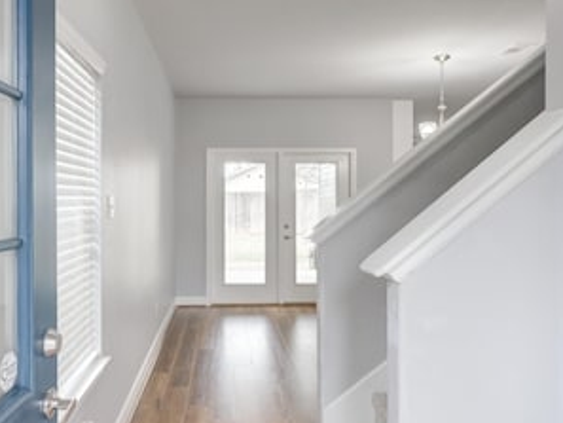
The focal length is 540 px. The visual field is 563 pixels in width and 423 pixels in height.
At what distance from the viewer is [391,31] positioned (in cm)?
418

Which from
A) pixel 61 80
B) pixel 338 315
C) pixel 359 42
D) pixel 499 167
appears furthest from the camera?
pixel 359 42

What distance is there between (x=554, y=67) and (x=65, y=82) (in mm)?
1627

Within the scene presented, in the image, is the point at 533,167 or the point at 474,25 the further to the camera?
the point at 474,25

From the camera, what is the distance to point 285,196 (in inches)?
258

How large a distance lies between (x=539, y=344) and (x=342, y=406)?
1335 mm

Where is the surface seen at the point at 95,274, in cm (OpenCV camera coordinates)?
(-87, 29, 245)

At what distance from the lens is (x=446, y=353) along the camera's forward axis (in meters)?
1.44

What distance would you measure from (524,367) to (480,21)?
3.19m

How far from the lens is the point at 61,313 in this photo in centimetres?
200

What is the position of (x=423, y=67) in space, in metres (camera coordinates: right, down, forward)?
(1.32, -1.37, 5.27)

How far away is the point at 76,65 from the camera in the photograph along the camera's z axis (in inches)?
84.2

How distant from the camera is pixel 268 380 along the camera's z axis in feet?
12.5

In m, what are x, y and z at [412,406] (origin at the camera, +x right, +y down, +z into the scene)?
(0.33, 0.50, 1.43)

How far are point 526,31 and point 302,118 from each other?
283 centimetres

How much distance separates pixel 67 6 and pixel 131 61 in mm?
1422

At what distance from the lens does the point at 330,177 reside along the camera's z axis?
6.65m

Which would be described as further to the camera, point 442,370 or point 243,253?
point 243,253

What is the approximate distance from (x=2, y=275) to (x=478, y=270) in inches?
44.2

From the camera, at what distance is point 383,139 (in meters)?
6.72

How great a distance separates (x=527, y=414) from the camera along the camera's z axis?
1.48m

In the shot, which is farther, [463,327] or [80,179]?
[80,179]

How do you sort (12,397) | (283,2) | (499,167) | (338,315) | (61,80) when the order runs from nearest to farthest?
(12,397)
(499,167)
(61,80)
(338,315)
(283,2)
